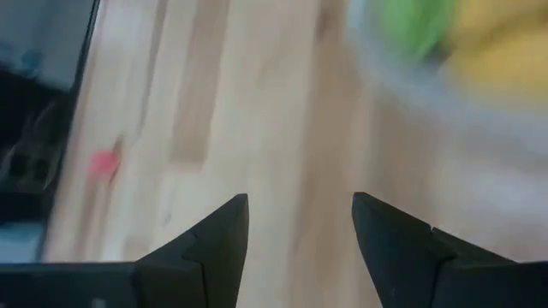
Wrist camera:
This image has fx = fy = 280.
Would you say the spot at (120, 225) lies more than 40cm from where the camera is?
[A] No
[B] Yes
A
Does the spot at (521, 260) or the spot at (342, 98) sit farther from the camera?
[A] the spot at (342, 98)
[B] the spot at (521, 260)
A
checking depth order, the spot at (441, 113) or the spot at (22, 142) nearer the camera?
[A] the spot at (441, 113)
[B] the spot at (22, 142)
A
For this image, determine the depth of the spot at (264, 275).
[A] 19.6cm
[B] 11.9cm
A
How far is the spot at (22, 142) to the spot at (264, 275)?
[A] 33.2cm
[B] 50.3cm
A
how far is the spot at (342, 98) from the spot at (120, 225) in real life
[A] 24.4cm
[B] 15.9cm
A
